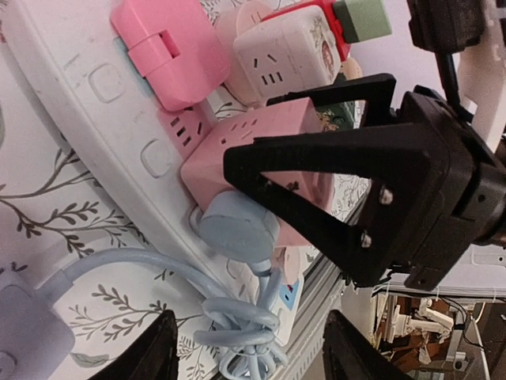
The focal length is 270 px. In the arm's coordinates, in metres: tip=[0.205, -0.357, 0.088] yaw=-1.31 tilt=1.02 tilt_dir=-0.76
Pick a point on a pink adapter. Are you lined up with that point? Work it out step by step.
Pink adapter: at (176, 51)
Going straight down, the gripper lands at: (131, 276)
Gap right in the picture ≈ -0.006 m (as if seen from straight overhead; perspective puts the point's pixel right of the landing spot)
Gap up in the picture ≈ 0.117 m
Picture right, in the arm's axes = (cos(yaw), sin(yaw)) = (cos(-1.31), sin(-1.31)) = (0.258, -0.966)
Picture up, in the arm's axes = (-sin(yaw), cos(yaw)) = (0.966, 0.258)
Move = gap right × picture right + gap up × picture up = -0.006 × (0.258, -0.966) + 0.117 × (0.966, 0.258) = (0.111, 0.036) m
Target = tip + move = (0.205, -0.357) + (0.111, 0.036) = (0.316, -0.321) m
Distance to move = √(0.111² + 0.036²) = 0.117 m
Lined up (within 0.02 m)? 0.117 ≥ 0.02, so no
